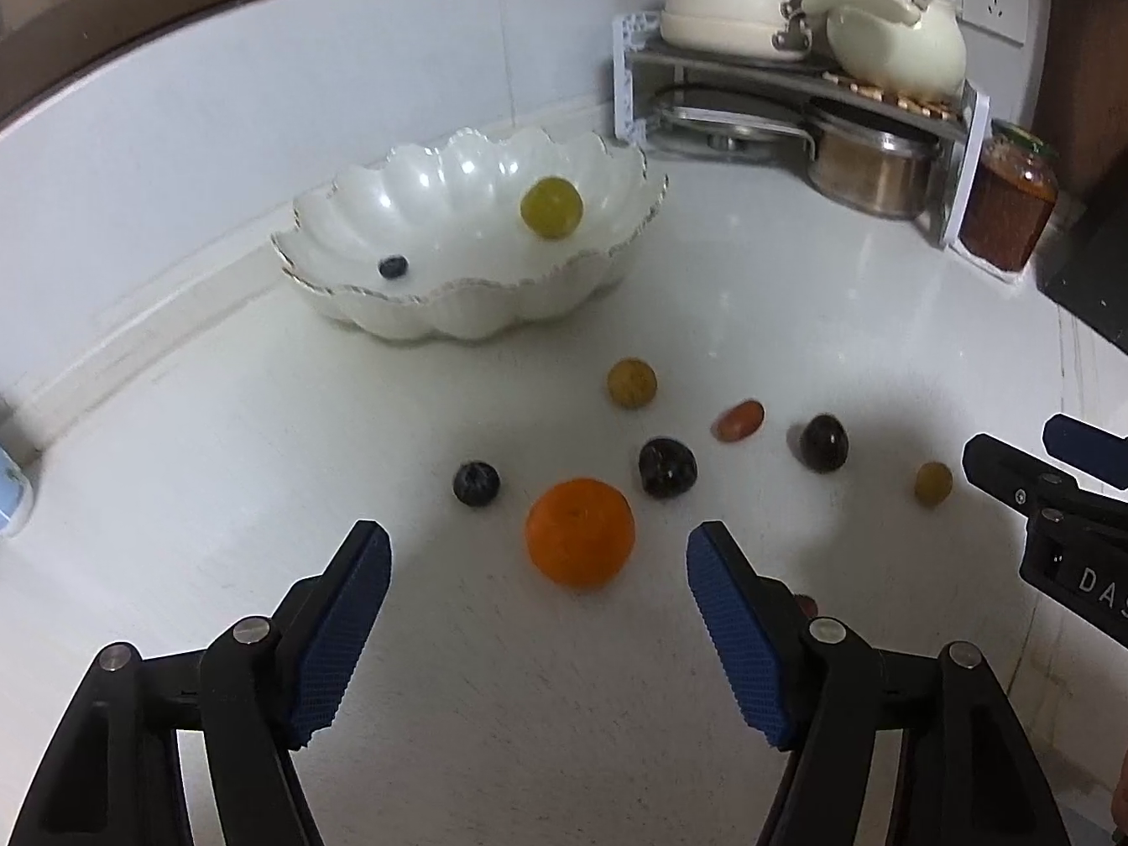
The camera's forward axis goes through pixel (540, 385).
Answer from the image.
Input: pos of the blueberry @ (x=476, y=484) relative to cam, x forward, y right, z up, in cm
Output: 23.6, -2.9, -4.2
